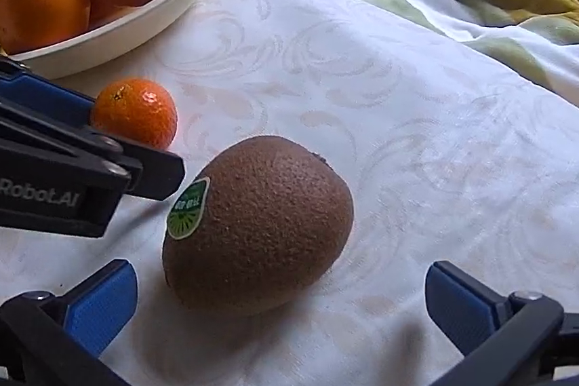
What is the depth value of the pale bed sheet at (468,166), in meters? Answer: Approximately 0.188 metres.
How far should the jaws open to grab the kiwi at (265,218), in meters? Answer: Approximately 0.061 metres.
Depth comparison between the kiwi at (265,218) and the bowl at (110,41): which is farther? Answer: The bowl.
